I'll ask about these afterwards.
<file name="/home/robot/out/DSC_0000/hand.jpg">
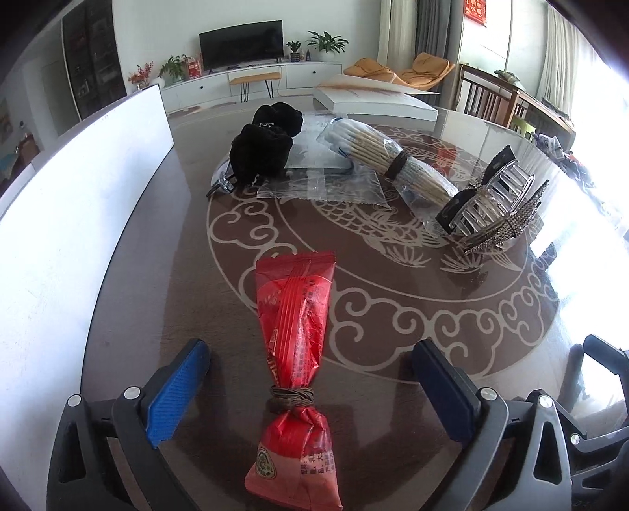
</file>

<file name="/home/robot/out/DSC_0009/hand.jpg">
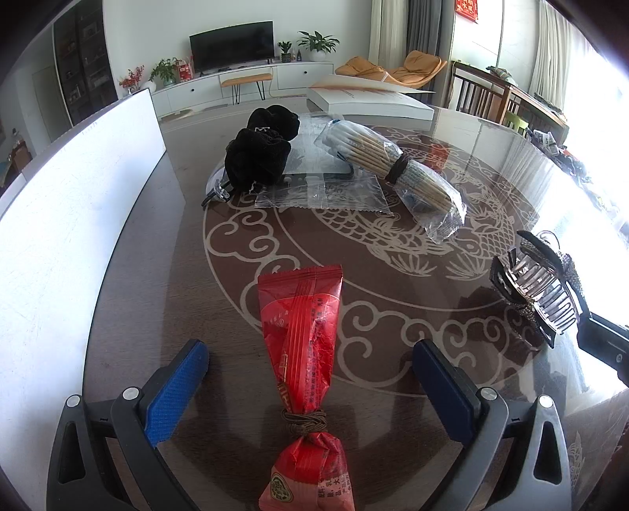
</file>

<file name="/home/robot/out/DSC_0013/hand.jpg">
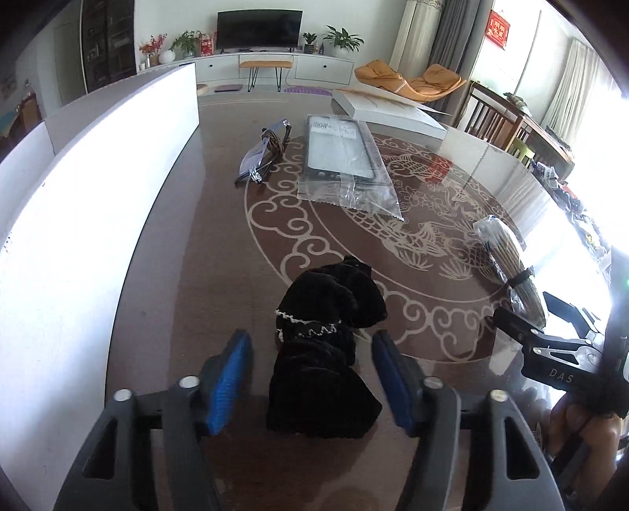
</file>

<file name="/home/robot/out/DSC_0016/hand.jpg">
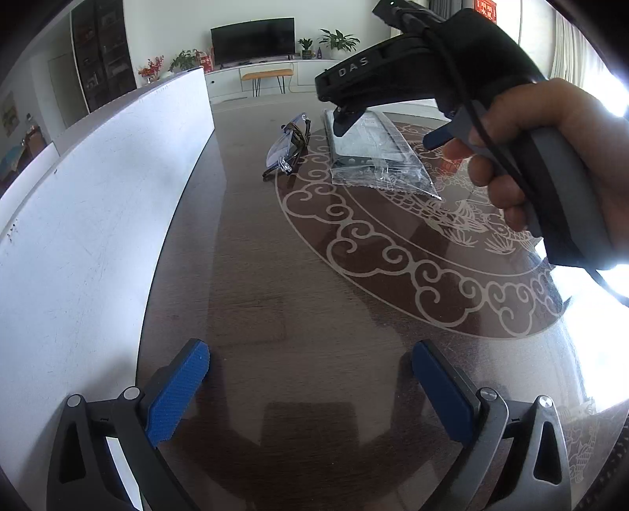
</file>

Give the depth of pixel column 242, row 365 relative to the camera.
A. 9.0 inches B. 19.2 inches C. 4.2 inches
C
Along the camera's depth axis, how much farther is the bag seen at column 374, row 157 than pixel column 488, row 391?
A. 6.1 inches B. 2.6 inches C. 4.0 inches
A
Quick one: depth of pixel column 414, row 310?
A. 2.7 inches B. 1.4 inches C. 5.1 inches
C
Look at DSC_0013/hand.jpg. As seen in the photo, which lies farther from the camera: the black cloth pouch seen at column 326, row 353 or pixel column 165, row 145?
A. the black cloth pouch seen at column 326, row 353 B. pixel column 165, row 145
B
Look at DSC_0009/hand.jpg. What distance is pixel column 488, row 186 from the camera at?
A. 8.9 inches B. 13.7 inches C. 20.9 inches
A
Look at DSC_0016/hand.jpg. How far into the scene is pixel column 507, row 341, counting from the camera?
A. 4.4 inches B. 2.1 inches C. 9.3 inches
A
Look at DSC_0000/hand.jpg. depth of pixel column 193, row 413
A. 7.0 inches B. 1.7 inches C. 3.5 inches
C
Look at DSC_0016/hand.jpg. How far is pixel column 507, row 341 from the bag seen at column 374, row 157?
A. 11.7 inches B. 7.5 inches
B
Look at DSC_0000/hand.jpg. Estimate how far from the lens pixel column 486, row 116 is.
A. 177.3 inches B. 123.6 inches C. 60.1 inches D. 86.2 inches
C
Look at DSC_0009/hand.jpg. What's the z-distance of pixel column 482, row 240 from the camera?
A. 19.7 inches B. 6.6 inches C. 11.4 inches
B
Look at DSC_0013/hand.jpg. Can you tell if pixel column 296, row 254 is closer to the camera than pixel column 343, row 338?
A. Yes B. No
B
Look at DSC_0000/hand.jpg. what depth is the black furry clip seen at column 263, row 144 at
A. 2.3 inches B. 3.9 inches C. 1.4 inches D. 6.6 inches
D
